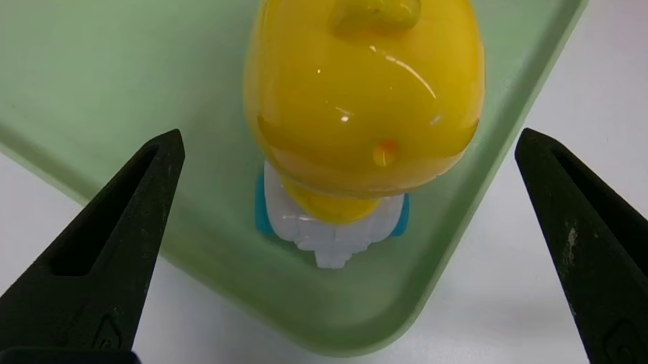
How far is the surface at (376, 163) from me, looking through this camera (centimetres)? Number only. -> 8.0
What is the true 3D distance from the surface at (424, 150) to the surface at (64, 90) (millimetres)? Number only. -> 168
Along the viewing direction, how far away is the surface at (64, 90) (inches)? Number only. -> 7.1
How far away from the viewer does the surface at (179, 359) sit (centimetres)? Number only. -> 17.2
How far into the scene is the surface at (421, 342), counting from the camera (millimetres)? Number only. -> 180
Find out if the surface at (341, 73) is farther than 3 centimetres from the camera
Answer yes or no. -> Yes
